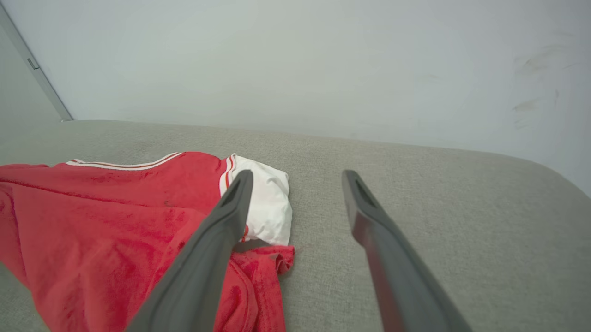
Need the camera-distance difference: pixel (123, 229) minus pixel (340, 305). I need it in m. 0.051 metres.
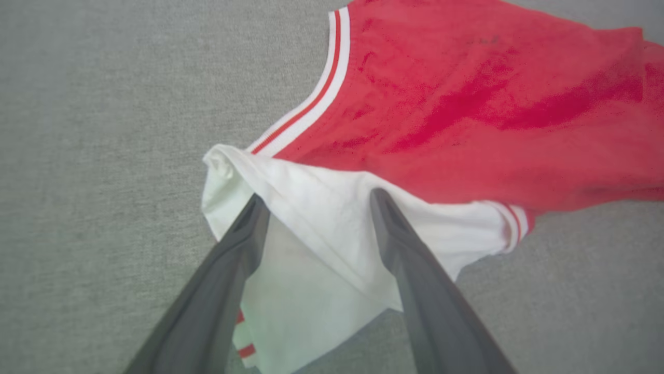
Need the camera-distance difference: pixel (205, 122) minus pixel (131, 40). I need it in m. -0.023 metres.
